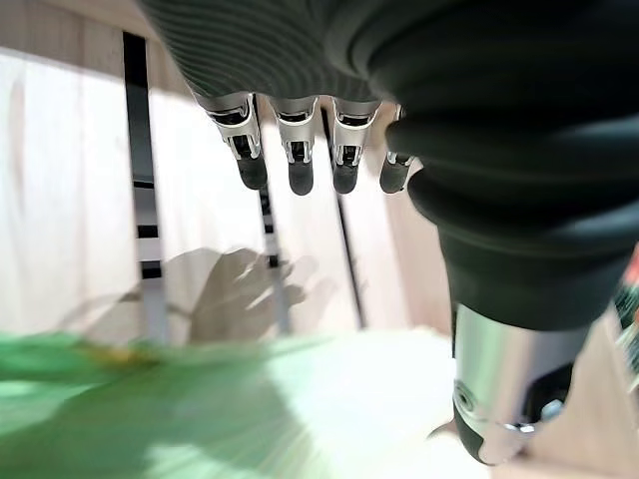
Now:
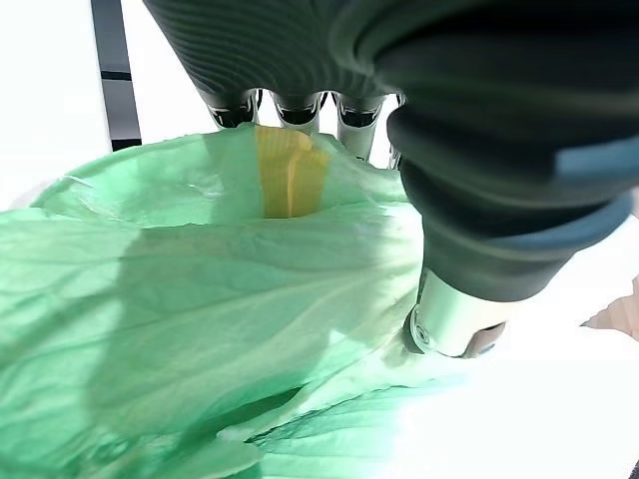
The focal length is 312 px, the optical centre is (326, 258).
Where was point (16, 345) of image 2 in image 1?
out of view
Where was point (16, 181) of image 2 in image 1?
out of view
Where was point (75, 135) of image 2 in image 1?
out of view
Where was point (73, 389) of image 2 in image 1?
out of view
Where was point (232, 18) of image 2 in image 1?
on the gripper
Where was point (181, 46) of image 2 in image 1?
on the gripper
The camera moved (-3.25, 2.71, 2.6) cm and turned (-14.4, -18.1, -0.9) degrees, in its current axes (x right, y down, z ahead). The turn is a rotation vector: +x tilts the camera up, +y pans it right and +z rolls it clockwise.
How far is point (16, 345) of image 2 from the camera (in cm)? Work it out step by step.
Match in image 1: out of view, so can't triangulate
Depth ~ 9.7 cm
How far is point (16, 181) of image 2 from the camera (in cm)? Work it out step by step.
Match in image 1: out of view, so can't triangulate
Depth ~ 11.1 cm
